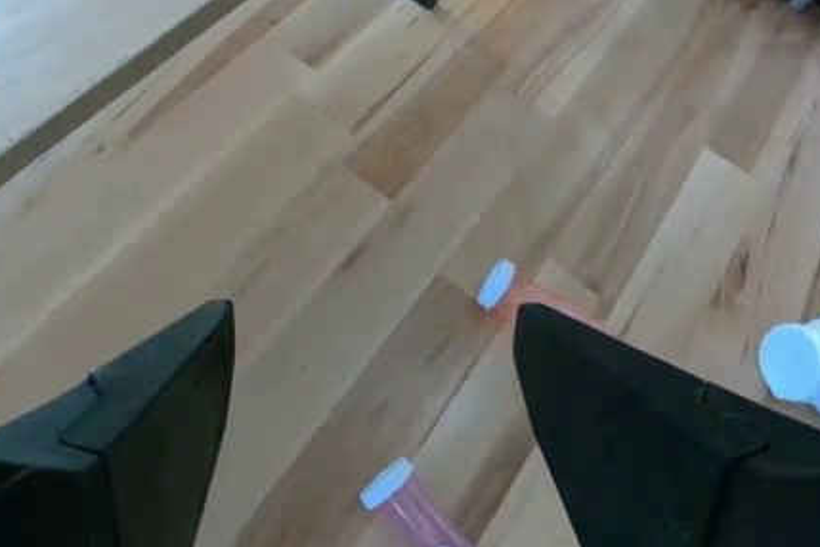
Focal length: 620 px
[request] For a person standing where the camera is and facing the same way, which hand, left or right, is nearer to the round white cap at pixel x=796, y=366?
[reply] Right.
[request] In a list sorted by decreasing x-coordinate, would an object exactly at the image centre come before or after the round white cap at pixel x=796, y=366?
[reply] After.
